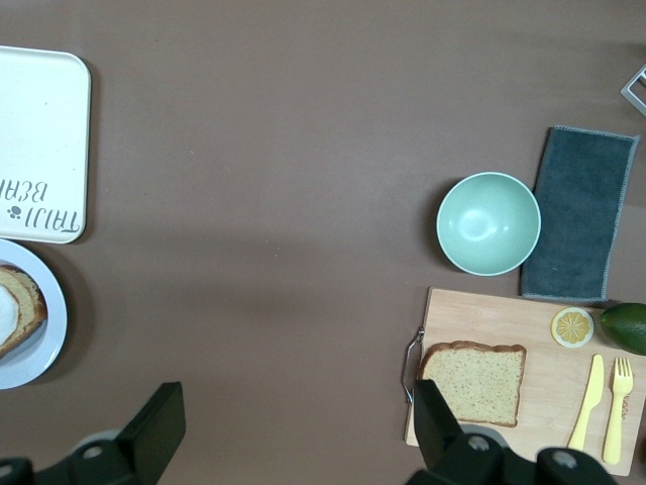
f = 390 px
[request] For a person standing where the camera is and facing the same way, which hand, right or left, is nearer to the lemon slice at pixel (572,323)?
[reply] right
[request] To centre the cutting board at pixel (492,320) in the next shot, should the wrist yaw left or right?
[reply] right
